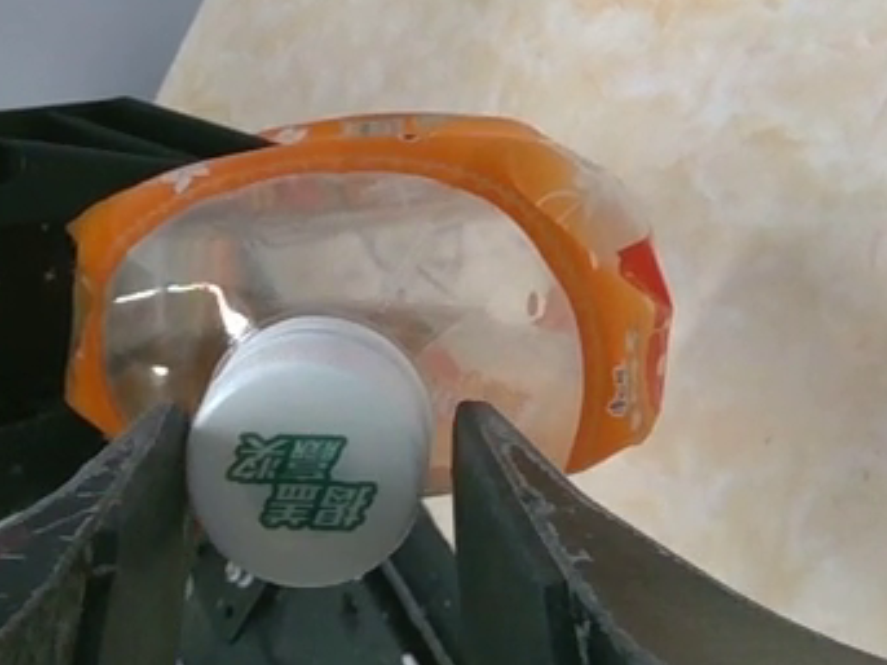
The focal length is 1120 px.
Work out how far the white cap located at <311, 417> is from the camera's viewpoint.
5.2 inches

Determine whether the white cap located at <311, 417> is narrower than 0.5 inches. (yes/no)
no

